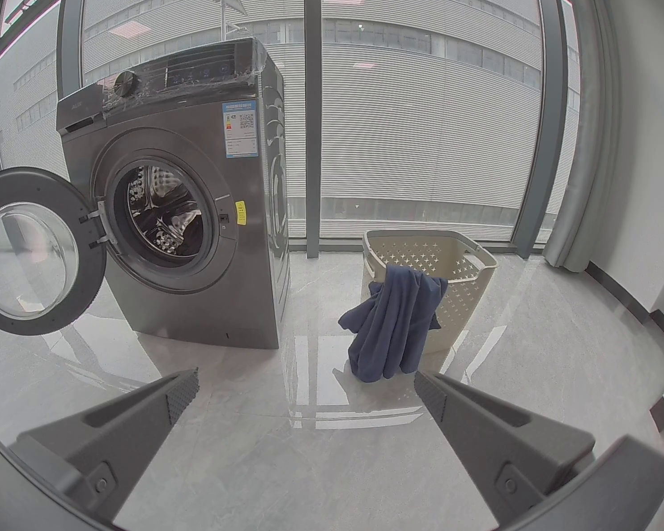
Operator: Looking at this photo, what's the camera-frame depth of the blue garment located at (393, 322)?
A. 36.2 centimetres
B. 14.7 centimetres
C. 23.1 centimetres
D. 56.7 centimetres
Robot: D.
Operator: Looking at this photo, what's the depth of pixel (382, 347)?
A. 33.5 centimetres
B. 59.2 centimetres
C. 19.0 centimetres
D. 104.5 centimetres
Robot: B.
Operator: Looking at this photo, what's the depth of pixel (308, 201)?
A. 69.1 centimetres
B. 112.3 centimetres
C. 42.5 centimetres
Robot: B.
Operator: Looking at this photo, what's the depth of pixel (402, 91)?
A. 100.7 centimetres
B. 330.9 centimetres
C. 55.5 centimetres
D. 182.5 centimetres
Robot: A.
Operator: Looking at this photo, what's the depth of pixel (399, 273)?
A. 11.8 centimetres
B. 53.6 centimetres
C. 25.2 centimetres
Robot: B.
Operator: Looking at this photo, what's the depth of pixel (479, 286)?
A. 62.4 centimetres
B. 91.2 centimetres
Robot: A.
